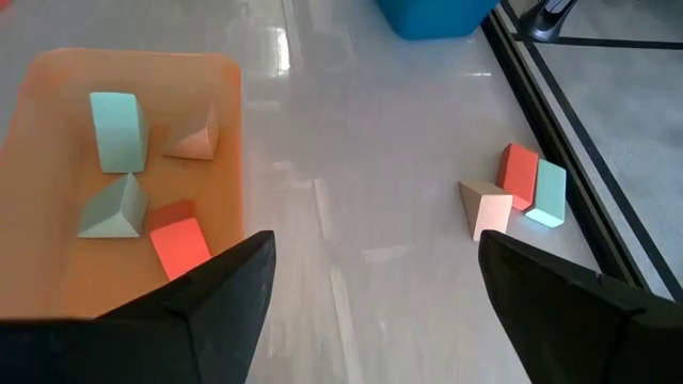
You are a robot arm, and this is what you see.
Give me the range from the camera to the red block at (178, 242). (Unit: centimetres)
22.4
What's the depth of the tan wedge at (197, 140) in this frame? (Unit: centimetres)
25.6
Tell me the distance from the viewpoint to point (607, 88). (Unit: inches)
72.7
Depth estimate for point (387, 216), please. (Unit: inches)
11.4
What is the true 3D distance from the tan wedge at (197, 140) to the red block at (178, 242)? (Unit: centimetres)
7.8
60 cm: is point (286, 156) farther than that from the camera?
No
